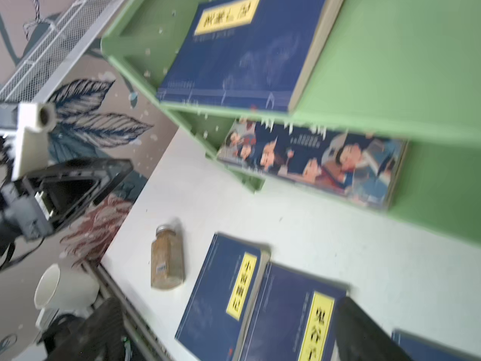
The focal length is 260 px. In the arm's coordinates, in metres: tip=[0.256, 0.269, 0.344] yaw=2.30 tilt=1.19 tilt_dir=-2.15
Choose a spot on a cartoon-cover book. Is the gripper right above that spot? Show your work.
Cartoon-cover book: pixel (347, 164)
Where the gripper would land: (369, 350)
Offset right in the image ≈ 0.049 m (measured parallel to the ground, though from here the point appears left of the landing spot)
Offset up in the image ≈ 0.149 m
Image right, in the arm's axes = (cos(yaw), sin(yaw)) = (cos(2.30), sin(2.30)) = (-0.666, 0.746)
Image up, in the arm's axes = (-sin(yaw), cos(yaw)) = (-0.746, -0.666)
Move = offset right · image right + offset up · image up = 0.049 · (-0.666, 0.746) + 0.149 · (-0.746, -0.666) = (-0.144, -0.063) m
Target = tip + move = (0.256, 0.269) + (-0.144, -0.063) = (0.112, 0.206) m
Length of the move = √((-0.144)² + (-0.063)²) = 0.157 m
Lined up (within 0.02 m)? 0.157 ≥ 0.02, so no
